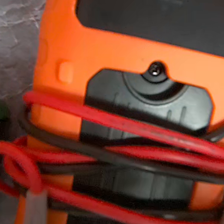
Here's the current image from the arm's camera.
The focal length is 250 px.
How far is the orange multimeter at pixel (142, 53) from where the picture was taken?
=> 7.7cm.
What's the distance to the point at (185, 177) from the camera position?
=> 8.0cm.
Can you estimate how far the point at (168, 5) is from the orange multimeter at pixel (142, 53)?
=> 1.7cm.
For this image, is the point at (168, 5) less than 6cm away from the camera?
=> No.
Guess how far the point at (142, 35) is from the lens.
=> 7.7cm.
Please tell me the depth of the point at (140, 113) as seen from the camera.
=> 8.0cm.
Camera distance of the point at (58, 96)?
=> 7.8cm.
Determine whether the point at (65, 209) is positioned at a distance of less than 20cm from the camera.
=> Yes.
